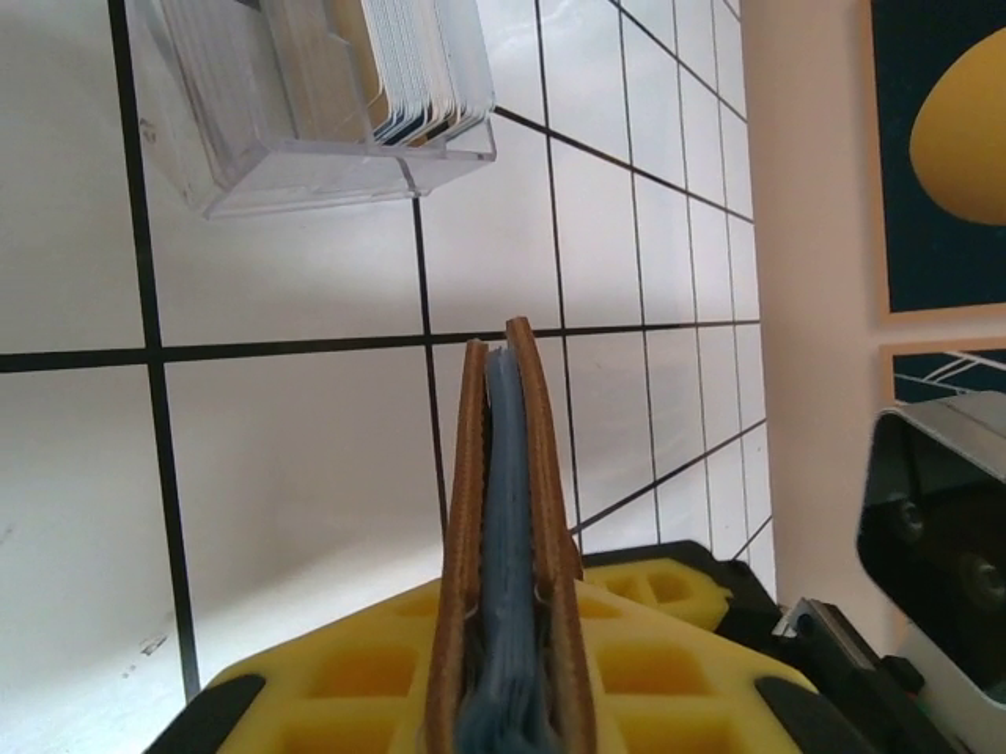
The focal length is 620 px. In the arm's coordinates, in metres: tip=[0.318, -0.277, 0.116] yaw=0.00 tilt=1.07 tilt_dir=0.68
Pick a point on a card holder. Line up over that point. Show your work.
Card holder: pixel (503, 503)
Where the gripper would land: (164, 546)
Gap right in the picture ≈ -0.018 m (measured in the arm's xy plane; from this camera angle, the point appears right of the landing spot)
Gap up in the picture ≈ 0.017 m
Picture right, in the arm's axes = (cos(yaw), sin(yaw)) = (cos(0.00), sin(0.00)) = (1.000, 0.000)
Picture up, in the arm's axes = (-sin(yaw), cos(yaw)) = (0.000, 1.000)
Move = gap right × picture right + gap up × picture up = -0.018 × (1.000, 0.000) + 0.017 × (0.000, 1.000) = (-0.018, 0.017) m
New position = tip + move = (0.318, -0.277) + (-0.018, 0.017) = (0.300, -0.260) m
Length of the move = √((-0.018)² + 0.017²) = 0.025 m
Lined up before the move (within 0.02 m)? 0.025 ≥ 0.02, so no
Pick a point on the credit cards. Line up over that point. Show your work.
Credit cards: pixel (417, 69)
Where the gripper would land: (164, 546)
Gap right in the picture ≈ 0.011 m
Gap up in the picture ≈ 0.106 m
Picture right, in the arm's axes = (cos(yaw), sin(yaw)) = (cos(0.00), sin(0.00)) = (1.000, 0.000)
Picture up, in the arm's axes = (-sin(yaw), cos(yaw)) = (0.000, 1.000)
Move = gap right × picture right + gap up × picture up = 0.011 × (1.000, 0.000) + 0.106 × (0.000, 1.000) = (0.011, 0.106) m
New position = tip + move = (0.318, -0.277) + (0.011, 0.106) = (0.329, -0.171) m
Length of the move = √(0.011² + 0.106²) = 0.107 m
Lined up before the move (within 0.02 m)? 0.107 ≥ 0.02, so no
